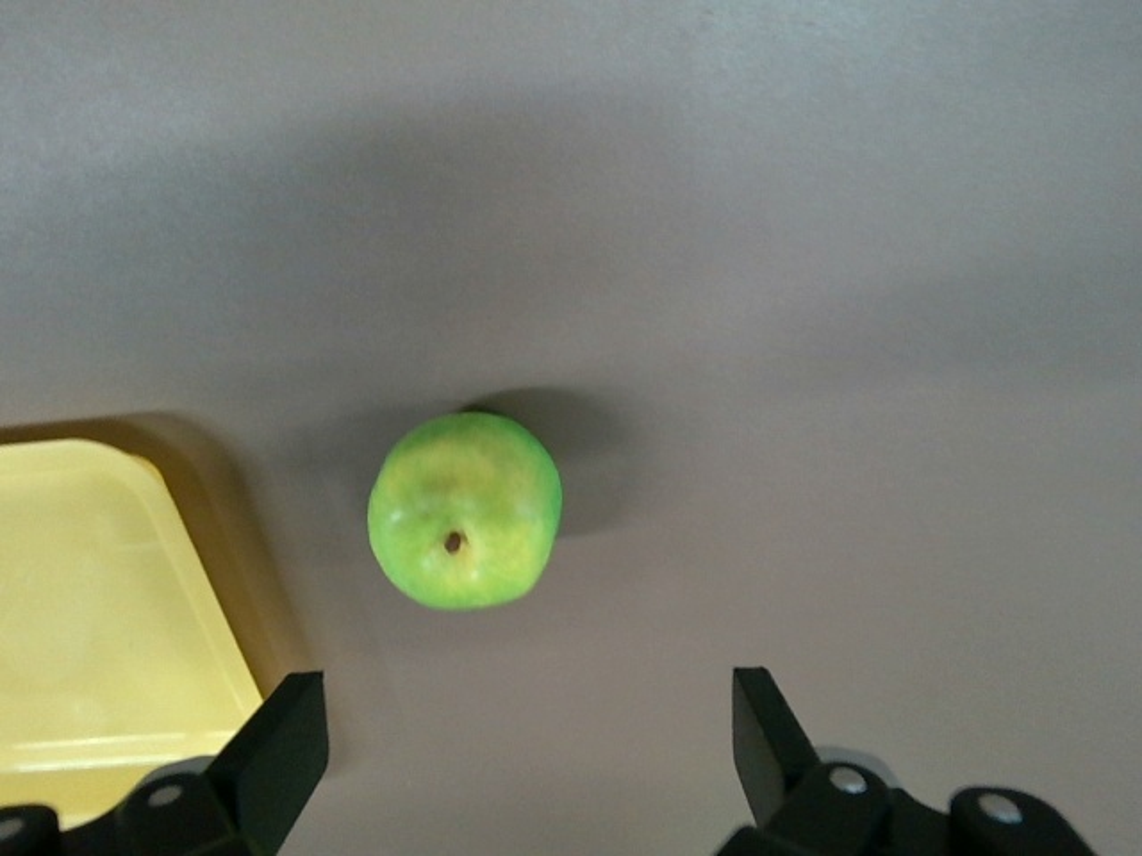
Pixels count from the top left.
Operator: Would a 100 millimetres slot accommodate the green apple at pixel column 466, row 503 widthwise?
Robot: Yep.
